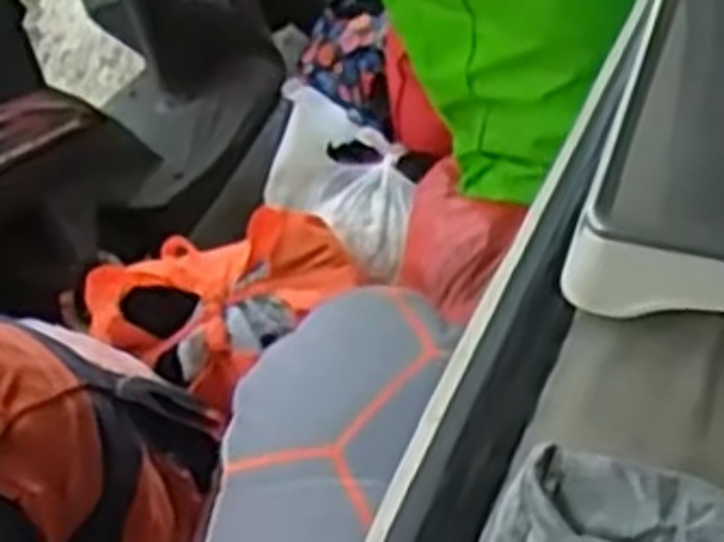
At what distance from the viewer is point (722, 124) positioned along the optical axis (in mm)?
614

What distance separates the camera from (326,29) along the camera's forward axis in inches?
83.76

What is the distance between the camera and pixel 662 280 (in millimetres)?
625

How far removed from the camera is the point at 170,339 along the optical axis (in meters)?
1.543

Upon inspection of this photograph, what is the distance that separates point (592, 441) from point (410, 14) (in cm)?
80.3

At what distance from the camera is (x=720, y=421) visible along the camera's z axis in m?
0.618

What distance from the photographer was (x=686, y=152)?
1.978ft

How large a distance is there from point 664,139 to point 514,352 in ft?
0.460

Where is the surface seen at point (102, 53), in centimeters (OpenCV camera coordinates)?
(-56.2, -48.0, 284.0)

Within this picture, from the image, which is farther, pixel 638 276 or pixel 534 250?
pixel 534 250

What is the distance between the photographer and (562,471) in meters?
0.585

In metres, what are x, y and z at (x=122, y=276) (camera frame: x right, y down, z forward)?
(-0.293, 0.007, 1.597)

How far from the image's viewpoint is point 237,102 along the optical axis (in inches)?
89.30

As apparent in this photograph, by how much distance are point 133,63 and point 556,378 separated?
2.319 m

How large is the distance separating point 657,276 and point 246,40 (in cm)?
173.7

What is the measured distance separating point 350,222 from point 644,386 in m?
1.140

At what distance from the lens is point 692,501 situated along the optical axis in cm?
56.5

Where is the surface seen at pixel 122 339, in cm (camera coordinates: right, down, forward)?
(-28.7, 8.3, 156.6)

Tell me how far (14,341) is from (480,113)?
52.2 cm
